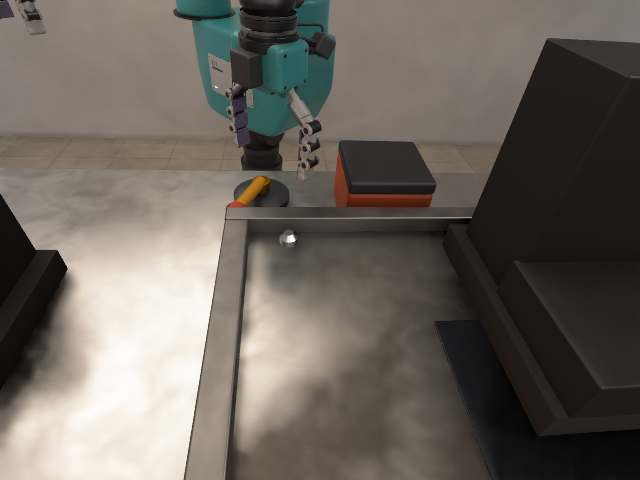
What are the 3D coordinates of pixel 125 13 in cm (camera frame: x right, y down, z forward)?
(-102.3, -119.1, 195.1)

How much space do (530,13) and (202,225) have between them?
2440 mm

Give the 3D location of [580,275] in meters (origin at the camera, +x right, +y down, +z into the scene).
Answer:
(0.241, 0.033, 0.344)

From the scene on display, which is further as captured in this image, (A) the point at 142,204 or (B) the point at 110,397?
(A) the point at 142,204

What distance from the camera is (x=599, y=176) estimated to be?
0.292 m

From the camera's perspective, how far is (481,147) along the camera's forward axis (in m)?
2.658

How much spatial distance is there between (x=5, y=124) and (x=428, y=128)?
269.8 cm

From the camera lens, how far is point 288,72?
1.366ft

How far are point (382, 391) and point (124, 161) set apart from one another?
232.6 cm

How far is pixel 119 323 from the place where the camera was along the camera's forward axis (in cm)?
42.1

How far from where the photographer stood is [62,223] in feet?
1.757

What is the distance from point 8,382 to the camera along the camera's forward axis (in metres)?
0.364

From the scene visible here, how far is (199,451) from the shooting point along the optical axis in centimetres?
27.0

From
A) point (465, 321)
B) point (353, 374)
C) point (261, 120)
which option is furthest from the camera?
point (261, 120)

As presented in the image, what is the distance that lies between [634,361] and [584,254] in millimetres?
109

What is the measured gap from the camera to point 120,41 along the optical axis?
203.7cm

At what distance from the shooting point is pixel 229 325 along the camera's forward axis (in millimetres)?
350

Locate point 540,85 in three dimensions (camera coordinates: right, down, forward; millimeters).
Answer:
(192, -134, 323)

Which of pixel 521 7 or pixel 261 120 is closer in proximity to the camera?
pixel 261 120

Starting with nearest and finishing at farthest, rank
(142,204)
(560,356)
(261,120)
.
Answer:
(560,356) < (142,204) < (261,120)

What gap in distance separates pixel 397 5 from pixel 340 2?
1.036 ft

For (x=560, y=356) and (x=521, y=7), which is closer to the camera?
(x=560, y=356)

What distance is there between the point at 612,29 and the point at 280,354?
2914mm
